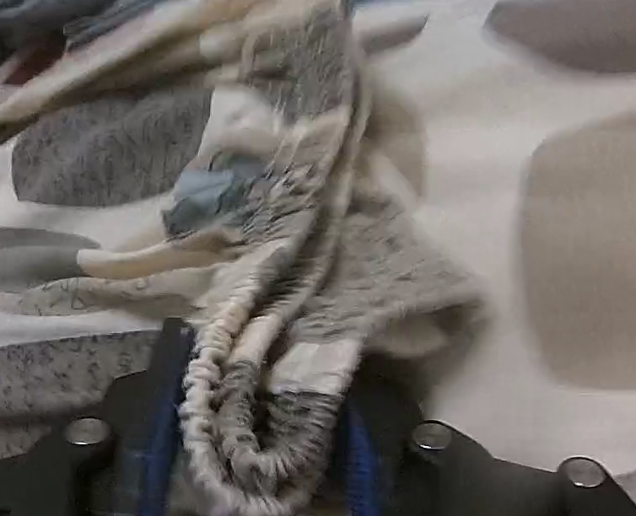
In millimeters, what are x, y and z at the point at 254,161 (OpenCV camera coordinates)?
(-18, -27, 145)

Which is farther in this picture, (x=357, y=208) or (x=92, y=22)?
(x=92, y=22)

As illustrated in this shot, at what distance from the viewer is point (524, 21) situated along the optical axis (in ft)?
0.55

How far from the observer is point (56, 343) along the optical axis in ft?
0.43

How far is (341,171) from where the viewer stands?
5.38 inches

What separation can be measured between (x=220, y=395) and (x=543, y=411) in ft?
0.23

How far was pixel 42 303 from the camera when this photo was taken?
0.469ft

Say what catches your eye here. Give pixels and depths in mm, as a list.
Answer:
- bunched elastic waistband (255, 440): 94 mm
- pants (432, 170): 152 mm

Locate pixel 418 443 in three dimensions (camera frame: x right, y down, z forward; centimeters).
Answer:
(1.7, 3.0, 8.0)

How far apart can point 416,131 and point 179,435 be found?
11.6cm

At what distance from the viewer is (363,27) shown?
207 mm

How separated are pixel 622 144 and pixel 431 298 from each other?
79mm

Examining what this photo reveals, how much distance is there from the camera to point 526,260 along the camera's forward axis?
4.92 inches

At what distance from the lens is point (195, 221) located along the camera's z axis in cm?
14.1

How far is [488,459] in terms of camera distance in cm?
7.6

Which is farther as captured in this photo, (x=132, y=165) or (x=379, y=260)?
(x=132, y=165)

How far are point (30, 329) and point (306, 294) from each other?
87 mm
